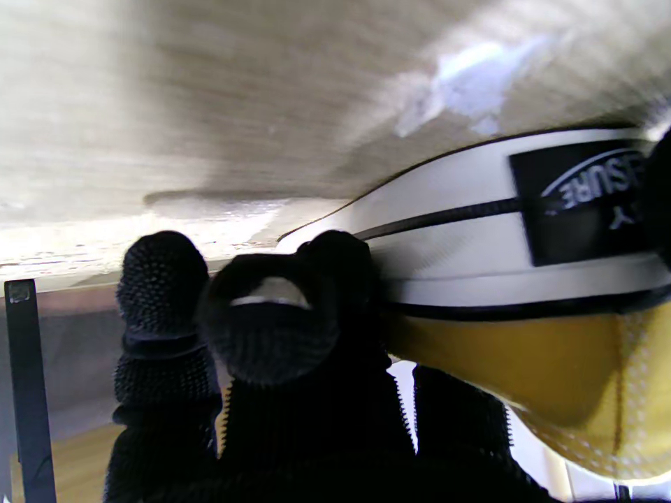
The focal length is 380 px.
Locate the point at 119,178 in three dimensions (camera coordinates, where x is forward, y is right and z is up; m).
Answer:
(0.064, -0.037, 0.012)

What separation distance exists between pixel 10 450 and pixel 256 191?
20.06 inches

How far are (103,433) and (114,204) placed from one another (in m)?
0.431

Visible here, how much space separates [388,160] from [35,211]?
7.4 cm

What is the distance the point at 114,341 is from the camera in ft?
1.597

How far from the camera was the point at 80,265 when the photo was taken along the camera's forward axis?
0.646 ft

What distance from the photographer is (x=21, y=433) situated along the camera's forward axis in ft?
0.749

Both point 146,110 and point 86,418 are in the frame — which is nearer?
point 146,110

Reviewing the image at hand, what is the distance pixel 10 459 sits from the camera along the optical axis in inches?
14.79

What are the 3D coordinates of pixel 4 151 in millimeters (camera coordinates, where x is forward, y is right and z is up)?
(47, -42, 13)

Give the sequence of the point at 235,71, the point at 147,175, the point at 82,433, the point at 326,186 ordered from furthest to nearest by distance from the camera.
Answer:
1. the point at 82,433
2. the point at 326,186
3. the point at 147,175
4. the point at 235,71

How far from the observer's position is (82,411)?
45.1 centimetres

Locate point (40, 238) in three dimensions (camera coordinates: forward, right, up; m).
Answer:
(0.109, -0.086, 0.004)

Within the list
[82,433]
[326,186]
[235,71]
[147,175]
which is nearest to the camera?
[235,71]

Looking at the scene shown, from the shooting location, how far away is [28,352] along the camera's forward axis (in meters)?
0.235

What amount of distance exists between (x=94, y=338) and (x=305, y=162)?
51.6cm

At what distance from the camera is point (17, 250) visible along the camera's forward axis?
0.122 meters

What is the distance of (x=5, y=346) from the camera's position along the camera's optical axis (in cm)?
42.0

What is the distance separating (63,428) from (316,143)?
53.7cm

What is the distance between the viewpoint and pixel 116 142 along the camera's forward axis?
4.9 centimetres

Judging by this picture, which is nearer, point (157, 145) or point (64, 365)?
point (157, 145)

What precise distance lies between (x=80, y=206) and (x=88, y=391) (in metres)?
0.488

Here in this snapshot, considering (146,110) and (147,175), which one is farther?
(147,175)
